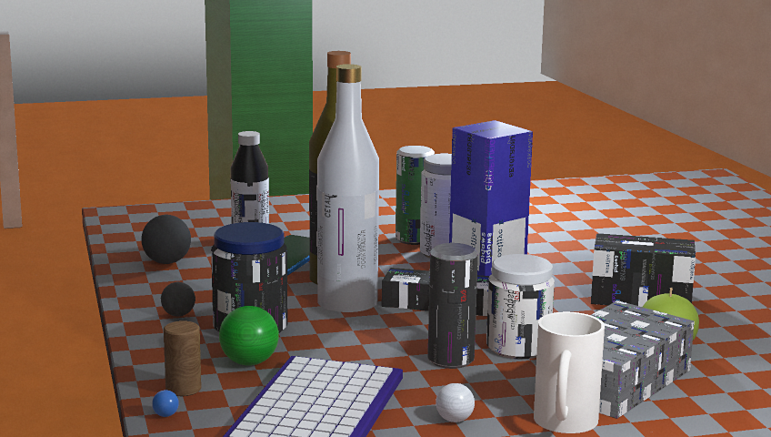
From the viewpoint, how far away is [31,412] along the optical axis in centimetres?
305.1

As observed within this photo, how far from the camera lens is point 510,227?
5.787ft

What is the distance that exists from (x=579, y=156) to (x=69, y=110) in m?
2.14

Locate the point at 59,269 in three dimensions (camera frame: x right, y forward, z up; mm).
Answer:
(-921, 3936, -145)

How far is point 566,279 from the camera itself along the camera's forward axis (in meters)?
1.85

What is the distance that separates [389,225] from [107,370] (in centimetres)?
141.6

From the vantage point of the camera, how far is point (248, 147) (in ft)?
6.34

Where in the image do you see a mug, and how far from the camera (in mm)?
(568,371), 1395 mm

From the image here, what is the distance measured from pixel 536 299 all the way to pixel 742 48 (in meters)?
3.75

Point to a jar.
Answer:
(249, 270)

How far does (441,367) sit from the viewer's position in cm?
156.9

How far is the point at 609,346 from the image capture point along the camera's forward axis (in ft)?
4.85

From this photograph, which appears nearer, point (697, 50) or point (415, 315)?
point (415, 315)

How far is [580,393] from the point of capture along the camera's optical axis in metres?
1.40

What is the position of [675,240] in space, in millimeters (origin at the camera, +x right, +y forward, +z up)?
(370, 1778, -28)

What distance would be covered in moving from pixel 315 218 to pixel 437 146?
3.56 meters

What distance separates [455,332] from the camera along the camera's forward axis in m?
1.55

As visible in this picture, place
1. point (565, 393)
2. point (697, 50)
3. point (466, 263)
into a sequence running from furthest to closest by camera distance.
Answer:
1. point (697, 50)
2. point (466, 263)
3. point (565, 393)

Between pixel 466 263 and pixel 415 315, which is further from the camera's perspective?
pixel 415 315
